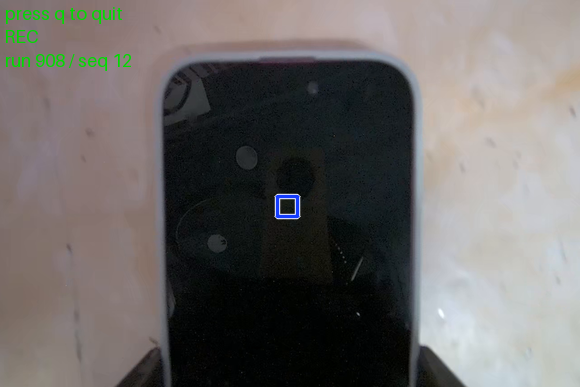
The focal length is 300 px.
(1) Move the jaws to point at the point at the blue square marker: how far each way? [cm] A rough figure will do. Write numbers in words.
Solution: right by zero centimetres, up by four centimetres
